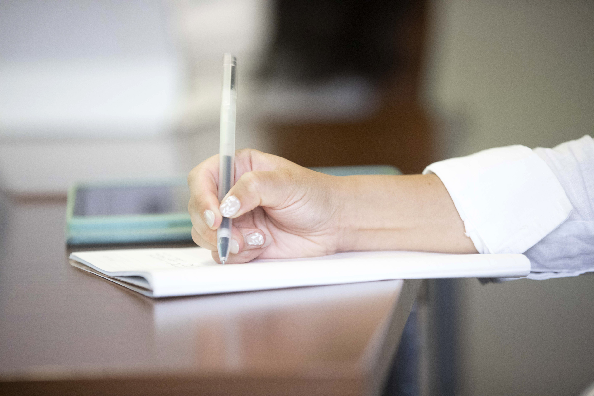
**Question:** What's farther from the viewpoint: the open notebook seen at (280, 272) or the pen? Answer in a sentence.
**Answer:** The farther one is the pen.

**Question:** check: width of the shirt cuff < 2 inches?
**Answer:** No.

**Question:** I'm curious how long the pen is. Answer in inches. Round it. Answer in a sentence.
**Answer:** It measures roughly 6 inches.

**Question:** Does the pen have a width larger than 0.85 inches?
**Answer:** No.

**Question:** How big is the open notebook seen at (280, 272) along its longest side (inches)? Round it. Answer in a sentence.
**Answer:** I'd guess 10 inches.

